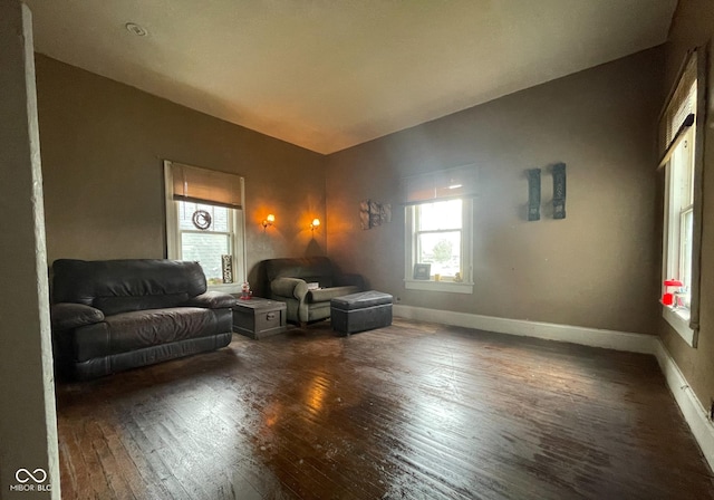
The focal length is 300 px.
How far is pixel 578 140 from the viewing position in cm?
340

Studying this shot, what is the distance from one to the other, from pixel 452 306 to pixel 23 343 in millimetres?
4401

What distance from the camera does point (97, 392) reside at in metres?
2.36

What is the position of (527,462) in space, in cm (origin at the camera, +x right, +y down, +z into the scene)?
(88, 110, 153)

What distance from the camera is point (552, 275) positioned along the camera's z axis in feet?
11.7

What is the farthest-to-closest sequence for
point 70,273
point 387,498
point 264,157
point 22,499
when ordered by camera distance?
point 264,157 → point 70,273 → point 387,498 → point 22,499

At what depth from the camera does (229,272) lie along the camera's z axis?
4.72 m

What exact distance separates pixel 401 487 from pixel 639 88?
13.8 ft

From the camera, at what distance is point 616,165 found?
10.5ft

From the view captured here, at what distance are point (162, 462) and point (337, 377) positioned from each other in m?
1.34

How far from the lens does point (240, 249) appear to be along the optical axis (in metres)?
4.80

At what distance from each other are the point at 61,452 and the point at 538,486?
8.11 ft

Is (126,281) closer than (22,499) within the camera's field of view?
No

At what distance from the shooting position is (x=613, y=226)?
10.6 ft

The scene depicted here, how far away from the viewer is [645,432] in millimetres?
1775

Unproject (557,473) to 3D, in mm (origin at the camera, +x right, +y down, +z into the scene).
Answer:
(986, 1101, 1459)

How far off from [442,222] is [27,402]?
15.0ft

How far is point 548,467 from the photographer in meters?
1.50

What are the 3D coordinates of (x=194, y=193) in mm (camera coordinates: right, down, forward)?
(-2343, -813, 4277)

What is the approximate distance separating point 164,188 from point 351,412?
3.81 metres

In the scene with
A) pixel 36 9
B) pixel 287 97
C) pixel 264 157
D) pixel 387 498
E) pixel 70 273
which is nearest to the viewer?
pixel 387 498

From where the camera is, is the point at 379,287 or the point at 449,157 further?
the point at 379,287

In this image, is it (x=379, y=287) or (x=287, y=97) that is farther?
(x=379, y=287)
